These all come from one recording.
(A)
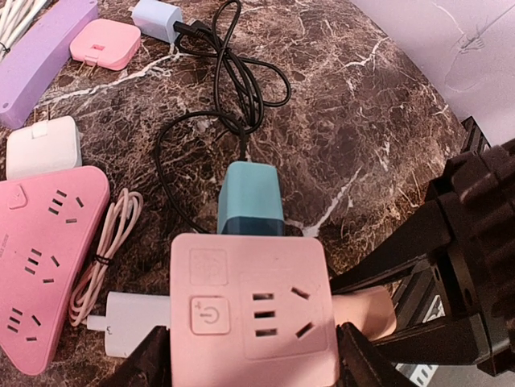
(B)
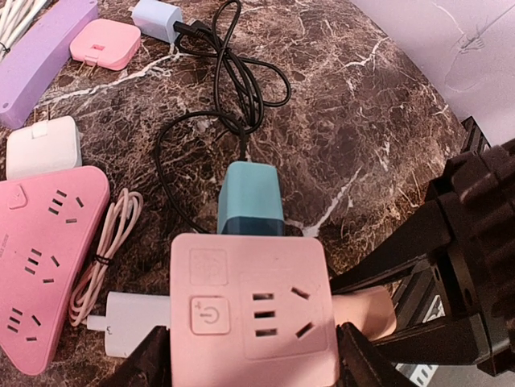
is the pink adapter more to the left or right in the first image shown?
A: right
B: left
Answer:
B
